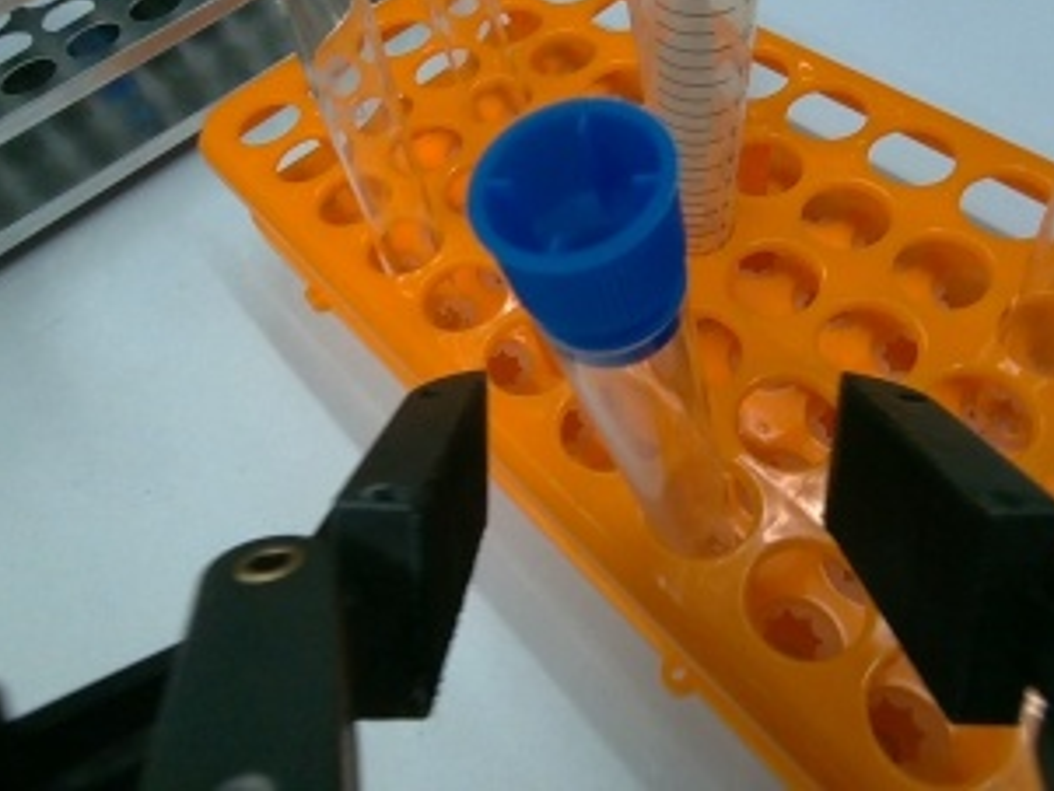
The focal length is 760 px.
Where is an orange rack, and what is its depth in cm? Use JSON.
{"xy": [859, 278], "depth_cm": 14.8}
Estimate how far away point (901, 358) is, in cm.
14.3
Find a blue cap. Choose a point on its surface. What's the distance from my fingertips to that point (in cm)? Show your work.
Where the fingertips would meet: pixel (644, 415), depth ≈ 11.2 cm
Blue cap: pixel (572, 201), depth ≈ 6.5 cm
Ahead = object depth − fingertip depth = 6.5 − 11.2 = -4.7 cm
Right of the fingertips ≈ -1.0 cm
Down from the fingertips ≈ -2.1 cm
Distance = √(ahead² + right² + down²) = √((-4.7)² + (-1.0)² + (-2.1)²) = 5.2 cm
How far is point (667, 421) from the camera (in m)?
0.085
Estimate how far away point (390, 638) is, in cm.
7.1
